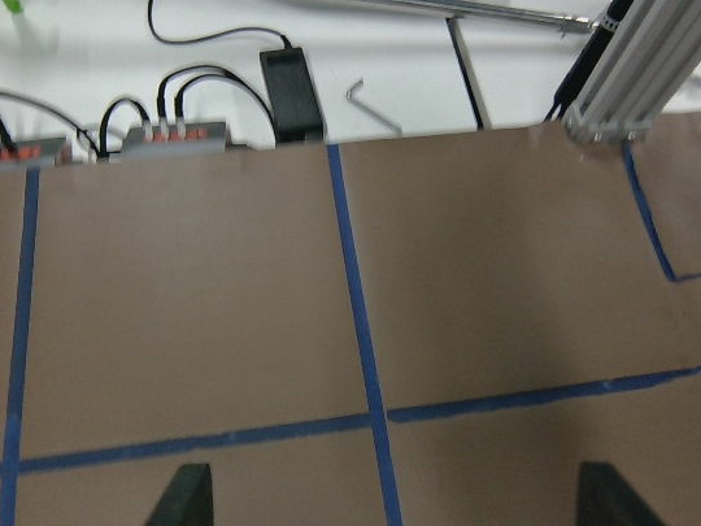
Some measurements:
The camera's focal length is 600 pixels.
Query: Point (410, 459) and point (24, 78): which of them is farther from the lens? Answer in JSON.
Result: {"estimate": "point (24, 78)"}
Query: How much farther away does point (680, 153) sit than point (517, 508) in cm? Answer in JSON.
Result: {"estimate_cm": 12.9}
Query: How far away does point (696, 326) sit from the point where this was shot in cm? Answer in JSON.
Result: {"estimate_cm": 45.7}
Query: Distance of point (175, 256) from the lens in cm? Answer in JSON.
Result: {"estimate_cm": 45.6}
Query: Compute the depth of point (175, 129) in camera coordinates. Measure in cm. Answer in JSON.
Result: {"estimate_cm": 55.3}
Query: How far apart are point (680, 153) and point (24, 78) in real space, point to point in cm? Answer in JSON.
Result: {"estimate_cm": 63.2}
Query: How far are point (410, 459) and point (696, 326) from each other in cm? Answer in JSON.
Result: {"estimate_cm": 24.4}
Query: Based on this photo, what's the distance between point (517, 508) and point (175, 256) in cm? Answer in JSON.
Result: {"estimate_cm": 29.9}
